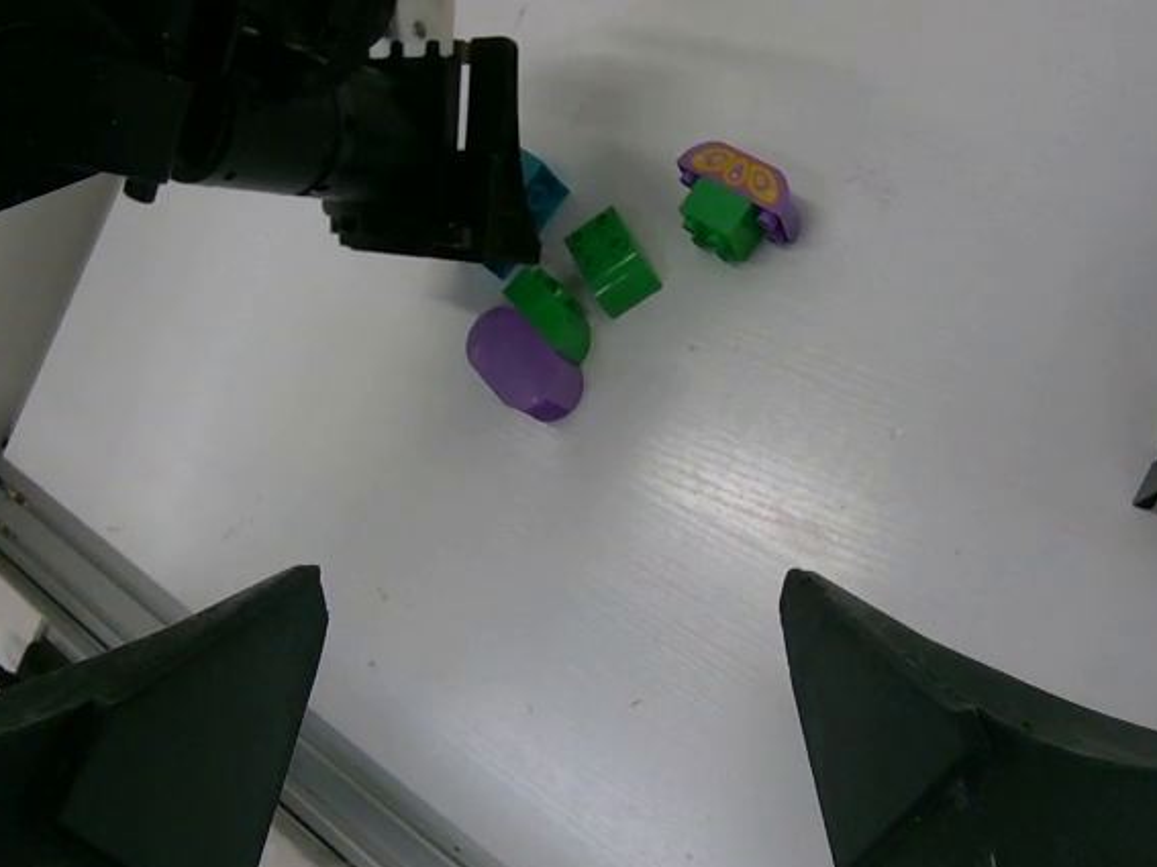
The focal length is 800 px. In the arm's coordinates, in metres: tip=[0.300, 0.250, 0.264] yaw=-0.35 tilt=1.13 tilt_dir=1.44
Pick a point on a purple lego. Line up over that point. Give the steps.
Purple lego: pixel (511, 355)
Going straight down, the gripper lands at: (797, 626)
Gap right in the image ≈ -0.131 m
Gap up in the image ≈ 0.136 m
Image right, in the arm's axes = (cos(yaw), sin(yaw)) = (cos(-0.35), sin(-0.35)) = (0.939, -0.343)
Image up, in the arm's axes = (-sin(yaw), cos(yaw)) = (0.343, 0.939)
Move = gap right × image right + gap up × image up = -0.131 × (0.939, -0.343) + 0.136 × (0.343, 0.939) = (-0.076, 0.173) m
New position = tip + move = (0.300, 0.250) + (-0.076, 0.173) = (0.224, 0.423) m
Distance to move = √((-0.076)² + 0.173²) = 0.189 m
Already lined up (within 0.02 m)? 0.189 ≥ 0.02, so no
